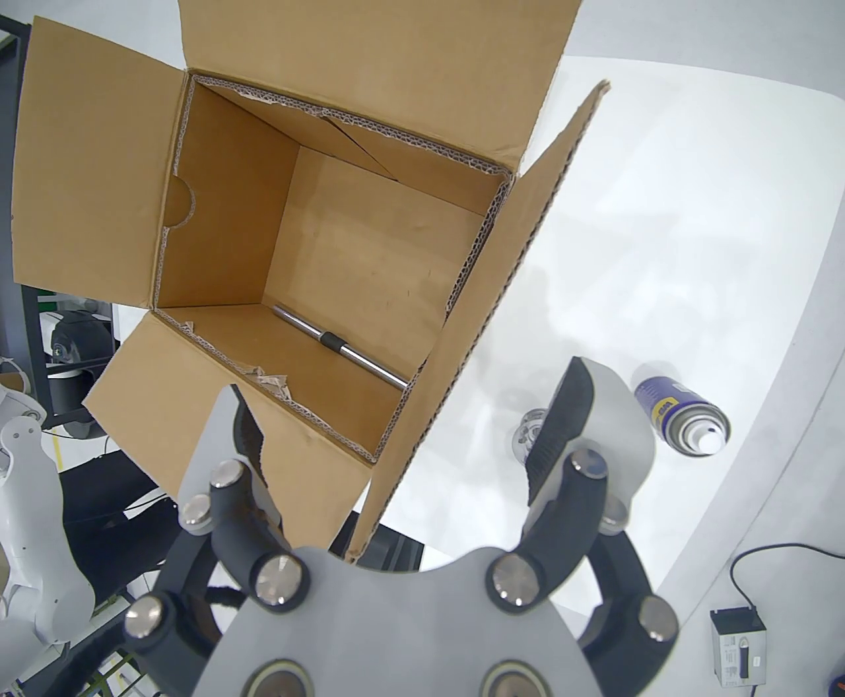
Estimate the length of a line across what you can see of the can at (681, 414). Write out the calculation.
Actual span: about 4.4 cm
Opposite edges: (664, 441), (695, 393)
Span in pixels = sqrt((695 - 664)^2 + (441 - 393)^2) = 57 px
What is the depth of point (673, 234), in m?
0.28
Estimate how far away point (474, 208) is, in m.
0.32
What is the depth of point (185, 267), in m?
0.34
